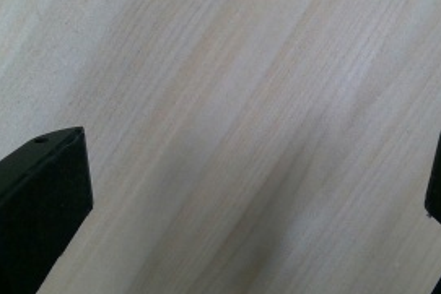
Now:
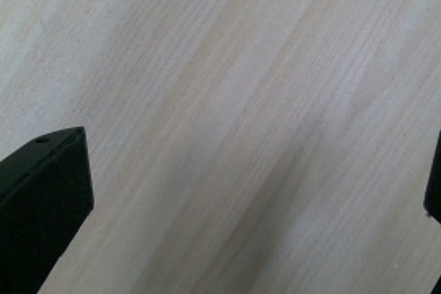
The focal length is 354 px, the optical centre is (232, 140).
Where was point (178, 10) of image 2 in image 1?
[179, 1]
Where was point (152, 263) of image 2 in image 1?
[150, 260]
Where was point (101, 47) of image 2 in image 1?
[99, 39]
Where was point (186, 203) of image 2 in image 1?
[185, 200]
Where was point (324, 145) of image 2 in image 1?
[327, 141]
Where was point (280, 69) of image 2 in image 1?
[283, 63]
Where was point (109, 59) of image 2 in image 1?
[108, 50]
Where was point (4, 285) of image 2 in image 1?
on the gripper
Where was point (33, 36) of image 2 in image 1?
[29, 26]
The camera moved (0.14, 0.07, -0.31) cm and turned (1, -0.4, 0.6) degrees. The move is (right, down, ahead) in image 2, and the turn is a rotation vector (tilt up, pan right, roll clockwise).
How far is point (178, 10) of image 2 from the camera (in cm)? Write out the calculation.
Same point in image 1: (179, 1)
Lens distortion: small
Corrected for the turn = (179, 1) rotated by (-1, 0.4, -0.6) degrees = (180, 9)
Shift in x = 180 - 178 = 2 px, too small to triangulate
Depth by eye: about 13.7 cm
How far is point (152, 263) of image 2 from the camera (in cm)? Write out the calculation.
Same point in image 1: (150, 260)
Lens distortion: small
Corrected for the turn = (150, 260) rotated by (-1, 0.4, -0.6) degrees = (153, 268)
Shift in y = 268 - 263 = 5 px, too small to triangulate
Depth by eye: about 13.4 cm
